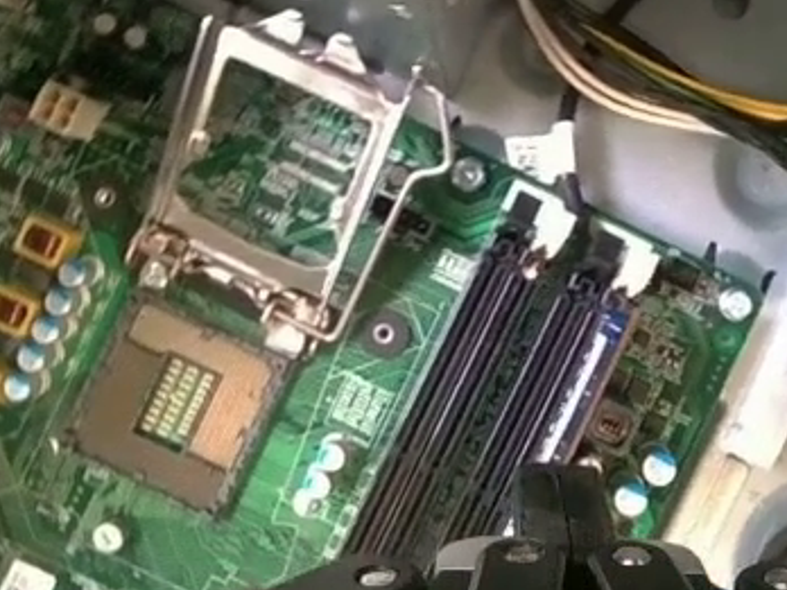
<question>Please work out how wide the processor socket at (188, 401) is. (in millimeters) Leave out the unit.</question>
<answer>40</answer>
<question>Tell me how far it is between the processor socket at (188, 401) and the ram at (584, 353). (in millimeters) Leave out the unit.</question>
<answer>96</answer>
